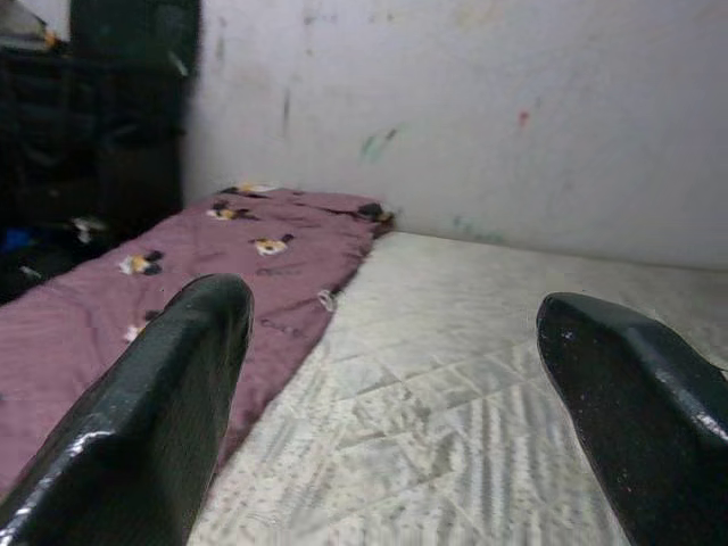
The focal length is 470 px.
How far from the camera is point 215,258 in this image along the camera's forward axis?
115.6 centimetres

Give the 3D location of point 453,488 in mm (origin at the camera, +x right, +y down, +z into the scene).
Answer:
(113, 278, 592)

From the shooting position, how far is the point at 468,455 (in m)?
0.65

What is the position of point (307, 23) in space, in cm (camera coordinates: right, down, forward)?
(-16.9, -73.8, 138.9)

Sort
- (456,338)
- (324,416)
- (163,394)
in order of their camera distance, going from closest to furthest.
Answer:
1. (163,394)
2. (324,416)
3. (456,338)

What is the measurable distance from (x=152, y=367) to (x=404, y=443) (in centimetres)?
64.5

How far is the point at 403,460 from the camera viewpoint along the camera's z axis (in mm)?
631

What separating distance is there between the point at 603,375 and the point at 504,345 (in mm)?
881

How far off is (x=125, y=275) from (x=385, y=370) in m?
0.65

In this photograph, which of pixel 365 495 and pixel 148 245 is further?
pixel 148 245

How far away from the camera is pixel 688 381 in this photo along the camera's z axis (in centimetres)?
6.4

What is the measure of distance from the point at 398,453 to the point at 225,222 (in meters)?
0.96

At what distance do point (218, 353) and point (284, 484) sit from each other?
56.8 centimetres

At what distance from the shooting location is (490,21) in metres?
1.28

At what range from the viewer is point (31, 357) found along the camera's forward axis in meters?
0.77

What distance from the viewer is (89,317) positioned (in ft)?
2.93

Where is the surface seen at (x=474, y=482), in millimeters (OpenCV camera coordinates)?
(144, 277, 604)

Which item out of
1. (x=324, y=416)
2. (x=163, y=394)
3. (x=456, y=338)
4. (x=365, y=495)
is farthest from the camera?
(x=456, y=338)

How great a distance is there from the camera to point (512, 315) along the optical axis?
3.386 ft

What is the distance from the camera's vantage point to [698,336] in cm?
100.1

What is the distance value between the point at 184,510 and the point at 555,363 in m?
0.07

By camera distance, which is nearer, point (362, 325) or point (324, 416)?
point (324, 416)

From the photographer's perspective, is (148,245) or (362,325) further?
(148,245)
